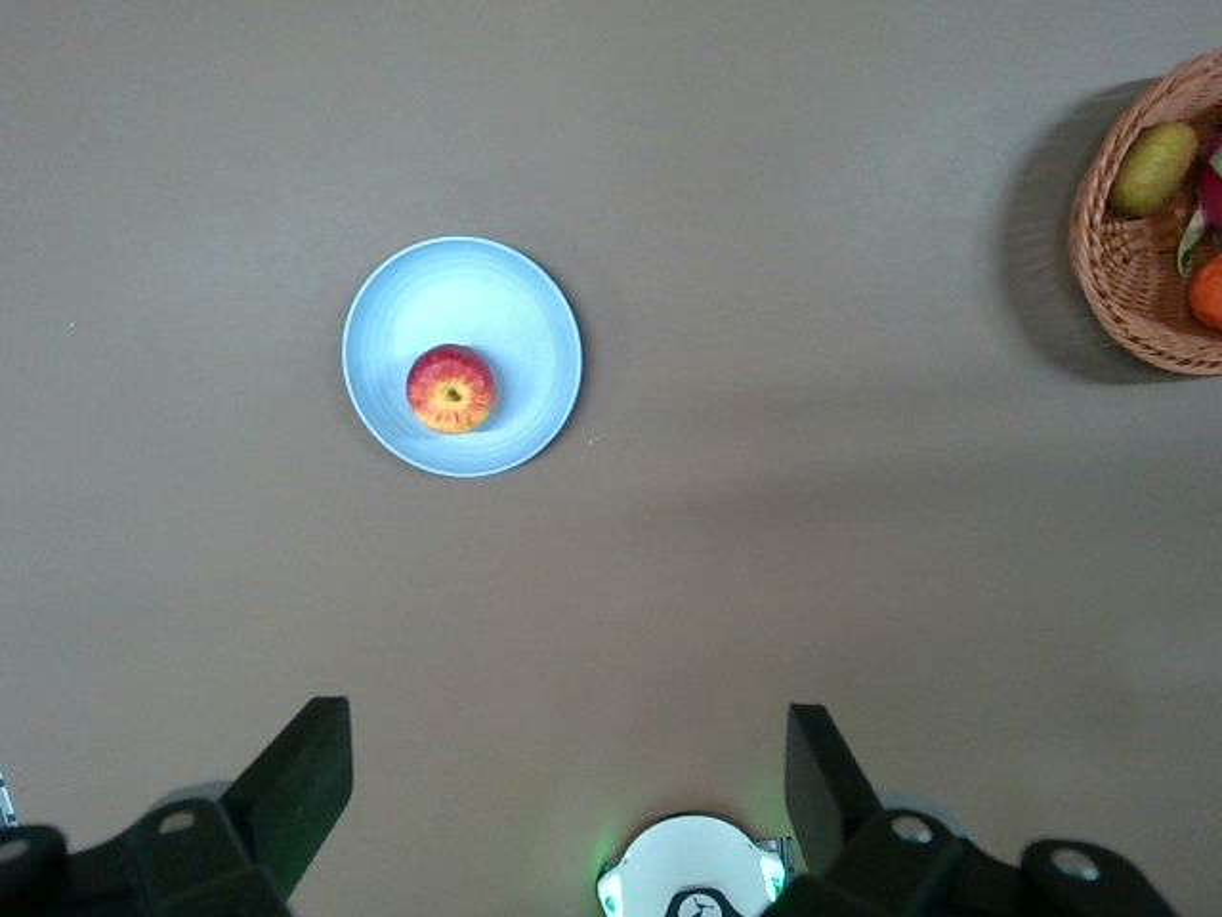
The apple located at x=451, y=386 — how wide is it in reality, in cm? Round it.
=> 7
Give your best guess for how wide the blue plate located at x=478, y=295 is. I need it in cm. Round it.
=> 20
